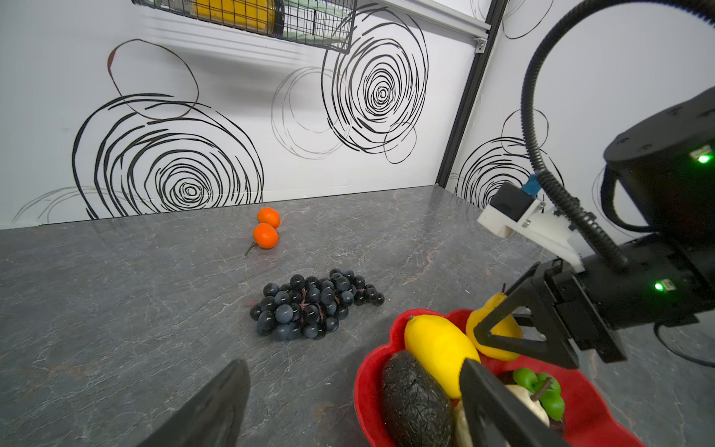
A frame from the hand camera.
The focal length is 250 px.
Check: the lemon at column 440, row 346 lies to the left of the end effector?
Nope
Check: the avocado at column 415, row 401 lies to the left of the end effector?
Nope
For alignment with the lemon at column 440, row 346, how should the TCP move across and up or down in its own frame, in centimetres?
8.2 right, 11.8 down
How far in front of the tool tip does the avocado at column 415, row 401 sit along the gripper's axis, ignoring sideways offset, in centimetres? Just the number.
6.0
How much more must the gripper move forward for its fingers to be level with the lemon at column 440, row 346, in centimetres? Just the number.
10.3
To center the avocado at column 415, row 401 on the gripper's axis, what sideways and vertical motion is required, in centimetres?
5.0 right, 12.5 down
